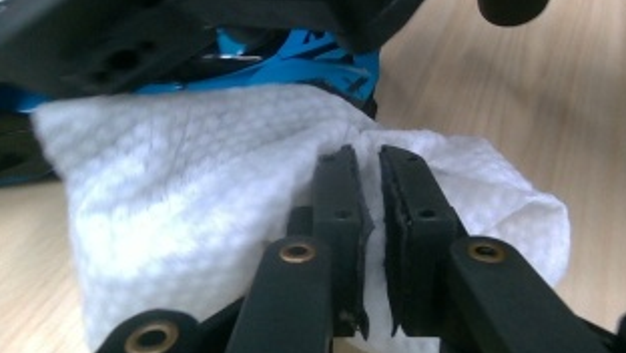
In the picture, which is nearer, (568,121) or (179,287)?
(179,287)

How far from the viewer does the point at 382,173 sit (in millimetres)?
88

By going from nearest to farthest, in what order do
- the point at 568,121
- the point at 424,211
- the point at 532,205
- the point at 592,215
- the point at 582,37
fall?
the point at 424,211, the point at 532,205, the point at 592,215, the point at 568,121, the point at 582,37

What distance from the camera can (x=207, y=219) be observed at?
73 mm

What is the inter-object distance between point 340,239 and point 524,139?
4.50 inches

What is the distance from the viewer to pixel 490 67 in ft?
0.55

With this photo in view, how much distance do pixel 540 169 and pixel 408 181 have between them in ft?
0.31

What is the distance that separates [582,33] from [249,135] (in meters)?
0.19

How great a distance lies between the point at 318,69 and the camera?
11.2cm

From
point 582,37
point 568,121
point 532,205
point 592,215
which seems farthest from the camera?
point 582,37

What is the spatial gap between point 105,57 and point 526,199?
0.271 ft

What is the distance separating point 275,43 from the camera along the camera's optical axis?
0.369ft

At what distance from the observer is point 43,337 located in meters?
0.09

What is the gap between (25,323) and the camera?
0.09 metres

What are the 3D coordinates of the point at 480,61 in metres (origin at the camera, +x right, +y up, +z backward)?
(0.066, 0.045, -0.167)

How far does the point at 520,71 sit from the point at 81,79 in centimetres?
15.8

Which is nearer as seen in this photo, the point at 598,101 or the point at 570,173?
the point at 570,173

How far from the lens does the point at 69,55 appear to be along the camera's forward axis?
0.230ft

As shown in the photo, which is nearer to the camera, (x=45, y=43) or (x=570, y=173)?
(x=45, y=43)

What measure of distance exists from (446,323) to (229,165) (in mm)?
43

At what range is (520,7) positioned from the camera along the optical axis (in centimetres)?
12.8

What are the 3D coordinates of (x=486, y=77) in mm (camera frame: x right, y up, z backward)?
(67, 38, -163)

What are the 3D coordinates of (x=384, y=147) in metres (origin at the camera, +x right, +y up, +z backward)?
(0.015, 0.006, -0.092)
